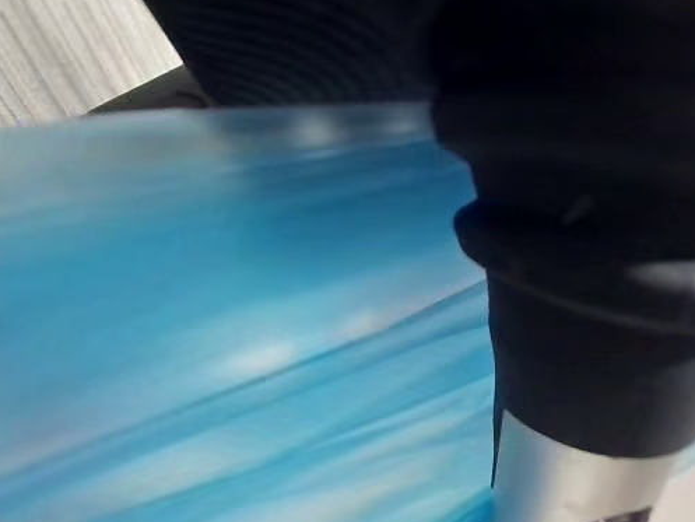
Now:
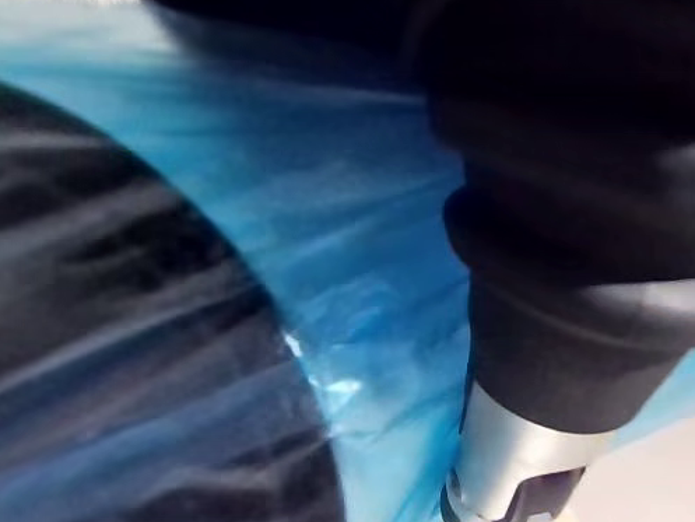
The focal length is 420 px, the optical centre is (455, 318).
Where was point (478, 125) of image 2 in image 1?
on the gripper
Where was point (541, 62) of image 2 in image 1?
on the gripper
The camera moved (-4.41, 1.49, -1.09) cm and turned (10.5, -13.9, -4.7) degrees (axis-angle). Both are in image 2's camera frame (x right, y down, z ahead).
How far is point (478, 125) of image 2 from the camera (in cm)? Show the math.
Same point in image 1: it moves with the camera, so can't triangulate
Estimated depth ≈ 6.9 cm
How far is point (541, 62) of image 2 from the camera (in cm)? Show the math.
Same point in image 1: it moves with the camera, so can't triangulate
Estimated depth ≈ 6.0 cm
